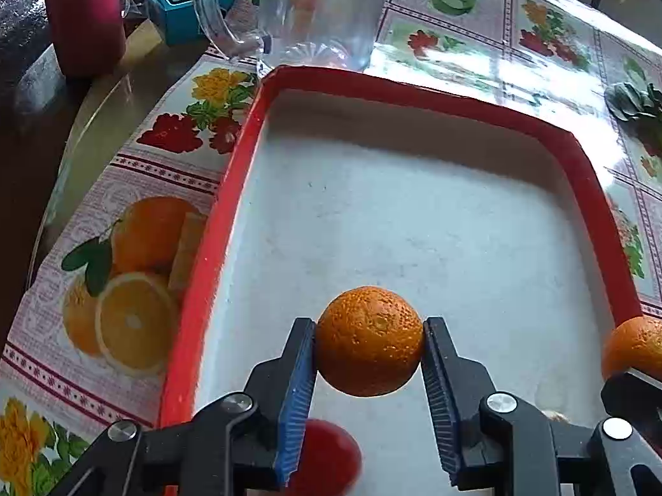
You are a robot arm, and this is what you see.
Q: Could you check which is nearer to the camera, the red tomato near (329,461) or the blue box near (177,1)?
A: It looks like the red tomato is nearer.
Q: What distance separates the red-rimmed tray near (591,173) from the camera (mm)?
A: It's about 219 mm away.
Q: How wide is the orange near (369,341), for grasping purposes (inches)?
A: 1.2 in wide.
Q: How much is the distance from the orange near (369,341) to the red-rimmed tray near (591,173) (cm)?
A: Just about 19.4 cm.
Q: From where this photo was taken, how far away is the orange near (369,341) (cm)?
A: 10.4 cm.
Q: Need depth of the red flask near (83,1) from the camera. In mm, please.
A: Depth: 214 mm.
